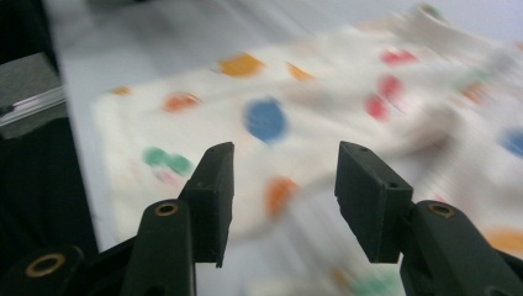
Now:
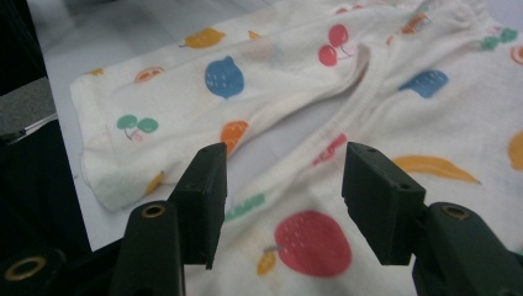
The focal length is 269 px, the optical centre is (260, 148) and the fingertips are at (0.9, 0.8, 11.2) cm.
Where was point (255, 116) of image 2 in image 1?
[300, 170]
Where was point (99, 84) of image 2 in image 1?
[124, 106]
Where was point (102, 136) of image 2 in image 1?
[128, 171]
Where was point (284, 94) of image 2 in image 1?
[331, 147]
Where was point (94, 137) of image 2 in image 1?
[119, 172]
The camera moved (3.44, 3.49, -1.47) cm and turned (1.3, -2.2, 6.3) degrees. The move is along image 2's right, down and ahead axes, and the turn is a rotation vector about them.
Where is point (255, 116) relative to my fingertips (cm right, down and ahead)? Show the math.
Match in image 1: (300, 170)
Lens distortion: small
Without the rotation = (300, 170) rotated by (-1.3, 2.2, -6.3) degrees = (313, 171)
Disparity in x = 313 - 255 = 58 px
Pixels from centre = 313 - 260 = 53 px
Depth = (focal length * move right - pixels from centre * move ahead) / disparity = (269 * 3.44 - 53 * (-1.47)) / 58 = (925.36 - (-77.91)) / 58 = 1003.27 / 58 = 17.3 cm
Right of the camera = (x - centre x) * depth / focal length = (255 - 260) * 17.3 / 269 = -0.3 cm
Down from the camera = (y - centre y) * depth / focal length = (116 - 148) * 17.3 / 269 = -2.1 cm
From the fingertips = (right, down, depth) - fingertips = (-0.3, -2.1, 17.3) - (0.9, 0.8, 11.2) = (-1.2, -2.9, 6.1) cm
Between the fingers? no
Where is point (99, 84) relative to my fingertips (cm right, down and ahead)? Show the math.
Match in image 1: (124, 106)
Lens distortion: small
Without the rotation = (124, 106) rotated by (-1.3, 2.2, -6.3) degrees = (134, 127)
Disparity in y = 127 - 84 = 43 px
Pixels from centre = 127 - 148 = -21 px
Depth = (focal length * move down - pixels from centre * move ahead) / disparity = (269 * 3.49 - (-21) * (-1.47)) / 43 = (938.81 - 30.87) / 43 = 907.94 / 43 = 21.1 cm
Right of the camera: about -12.8 cm
Down from the camera: about -5.1 cm
From the fingertips = (right, down, depth) - fingertips = (-12.8, -5.1, 21.1) - (0.9, 0.8, 11.2) = (-13.7, -5.9, 9.9) cm
Between the fingers? no
